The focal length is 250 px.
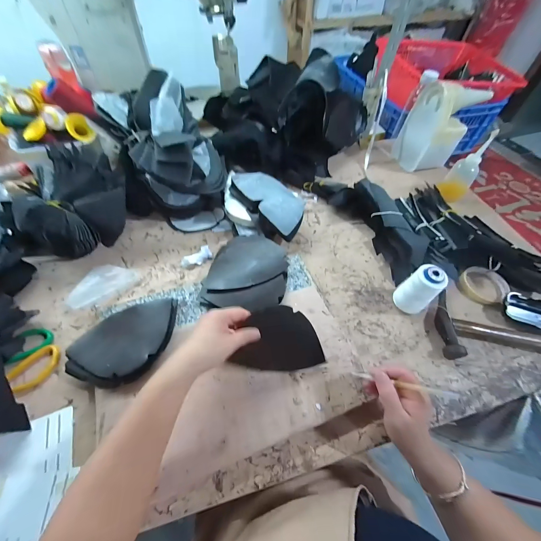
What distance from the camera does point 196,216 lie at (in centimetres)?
60.6

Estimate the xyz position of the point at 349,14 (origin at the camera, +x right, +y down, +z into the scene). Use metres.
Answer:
(0.497, -1.620, 1.581)

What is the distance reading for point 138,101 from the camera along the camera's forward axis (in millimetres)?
499

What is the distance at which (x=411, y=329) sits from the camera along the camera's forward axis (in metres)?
0.466

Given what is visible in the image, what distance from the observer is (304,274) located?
1.674 ft

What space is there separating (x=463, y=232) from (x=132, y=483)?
691 mm

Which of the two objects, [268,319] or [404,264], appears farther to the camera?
[404,264]

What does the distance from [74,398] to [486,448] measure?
75.6 cm

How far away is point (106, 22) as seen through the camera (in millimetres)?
645

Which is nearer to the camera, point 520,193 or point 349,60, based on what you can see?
point 349,60

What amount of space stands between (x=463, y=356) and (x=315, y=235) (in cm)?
35.9

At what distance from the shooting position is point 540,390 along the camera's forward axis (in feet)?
1.324

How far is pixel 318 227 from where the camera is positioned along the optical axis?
0.612m

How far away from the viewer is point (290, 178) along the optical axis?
68.3 cm

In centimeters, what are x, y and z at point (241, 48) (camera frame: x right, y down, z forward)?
(-19.8, -152.4, 171.5)

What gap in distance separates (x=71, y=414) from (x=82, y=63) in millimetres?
862

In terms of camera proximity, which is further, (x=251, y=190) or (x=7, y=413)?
(x=251, y=190)

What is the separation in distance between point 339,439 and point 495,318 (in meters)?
0.378

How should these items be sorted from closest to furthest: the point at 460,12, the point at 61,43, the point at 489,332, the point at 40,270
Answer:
the point at 489,332 < the point at 40,270 < the point at 61,43 < the point at 460,12

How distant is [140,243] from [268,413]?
0.447 m

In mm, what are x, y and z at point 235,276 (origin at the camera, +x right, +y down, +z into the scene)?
(-67, 11, 480)

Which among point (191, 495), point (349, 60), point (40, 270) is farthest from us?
point (349, 60)

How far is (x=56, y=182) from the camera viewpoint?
0.516 meters
